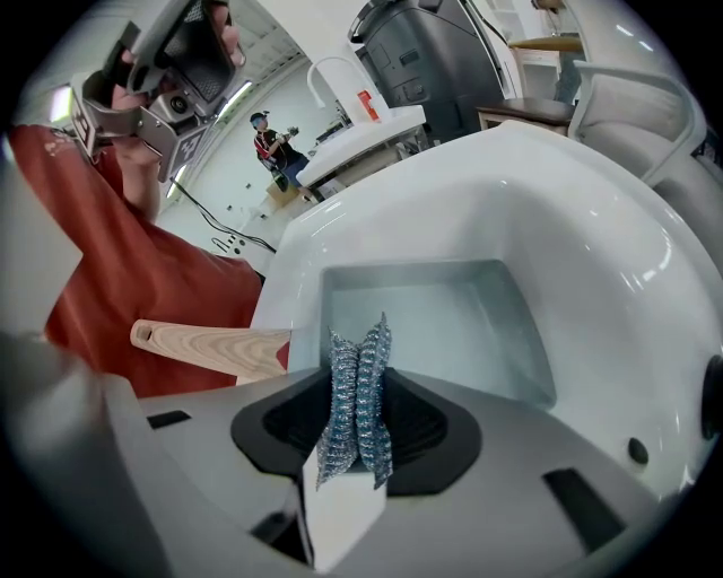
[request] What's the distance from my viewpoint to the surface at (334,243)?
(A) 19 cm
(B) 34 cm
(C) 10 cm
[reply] A
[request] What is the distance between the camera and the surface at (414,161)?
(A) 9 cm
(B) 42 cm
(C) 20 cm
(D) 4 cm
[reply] C
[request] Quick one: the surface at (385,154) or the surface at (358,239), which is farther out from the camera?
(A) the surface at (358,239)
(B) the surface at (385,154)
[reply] B
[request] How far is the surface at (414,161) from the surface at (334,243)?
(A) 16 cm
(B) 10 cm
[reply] A
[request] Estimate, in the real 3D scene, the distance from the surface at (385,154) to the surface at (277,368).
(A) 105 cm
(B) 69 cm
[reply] B
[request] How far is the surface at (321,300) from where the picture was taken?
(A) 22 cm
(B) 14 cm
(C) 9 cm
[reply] B
